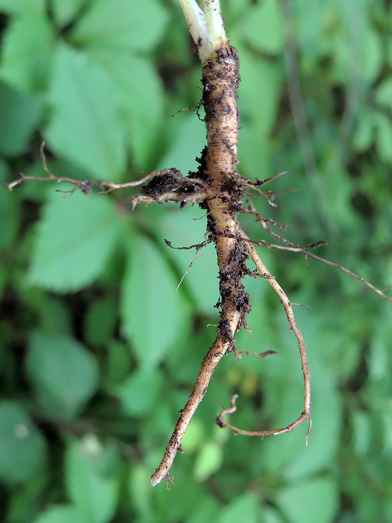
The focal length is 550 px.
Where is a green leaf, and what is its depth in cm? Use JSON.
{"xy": [86, 115], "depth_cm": 25.6}
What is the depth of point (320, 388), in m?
0.345
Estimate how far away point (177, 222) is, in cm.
28.4
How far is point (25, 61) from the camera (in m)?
0.255
